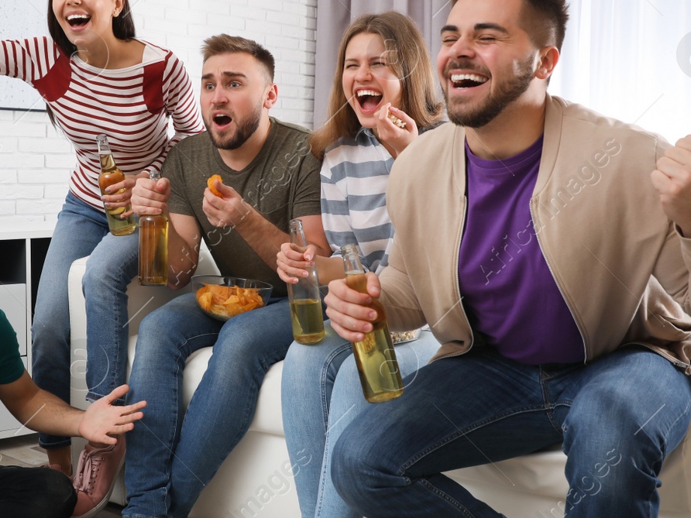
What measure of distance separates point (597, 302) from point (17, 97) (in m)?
2.54

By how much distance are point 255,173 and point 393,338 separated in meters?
0.56

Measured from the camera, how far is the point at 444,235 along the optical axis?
164 centimetres

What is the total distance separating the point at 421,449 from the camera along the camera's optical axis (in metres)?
1.52

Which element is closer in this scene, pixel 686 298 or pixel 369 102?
pixel 686 298

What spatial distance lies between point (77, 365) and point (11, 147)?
1394mm

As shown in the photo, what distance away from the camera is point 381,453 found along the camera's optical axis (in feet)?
4.97

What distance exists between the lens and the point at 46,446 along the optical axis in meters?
2.29

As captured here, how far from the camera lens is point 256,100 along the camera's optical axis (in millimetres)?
2122

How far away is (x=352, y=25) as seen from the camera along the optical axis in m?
2.09

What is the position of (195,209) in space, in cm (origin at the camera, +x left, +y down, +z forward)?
(36, -12, 218)

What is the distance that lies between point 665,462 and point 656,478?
20 centimetres

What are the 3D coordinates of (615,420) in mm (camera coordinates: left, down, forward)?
(-390, 235, 1404)

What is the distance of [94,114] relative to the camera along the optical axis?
2.23m

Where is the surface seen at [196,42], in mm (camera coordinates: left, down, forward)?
(666, -973, 4005)

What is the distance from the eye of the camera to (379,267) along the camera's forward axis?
200cm

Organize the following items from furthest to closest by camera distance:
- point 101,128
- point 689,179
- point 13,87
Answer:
1. point 13,87
2. point 101,128
3. point 689,179

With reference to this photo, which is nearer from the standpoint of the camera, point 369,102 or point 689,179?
point 689,179

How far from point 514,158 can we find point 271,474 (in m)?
0.88

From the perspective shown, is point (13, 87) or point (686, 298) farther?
point (13, 87)

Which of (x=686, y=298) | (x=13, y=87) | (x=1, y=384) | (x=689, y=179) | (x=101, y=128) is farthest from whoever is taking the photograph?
(x=13, y=87)

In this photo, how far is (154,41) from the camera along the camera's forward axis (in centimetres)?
383

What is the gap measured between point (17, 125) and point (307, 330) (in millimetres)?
2019
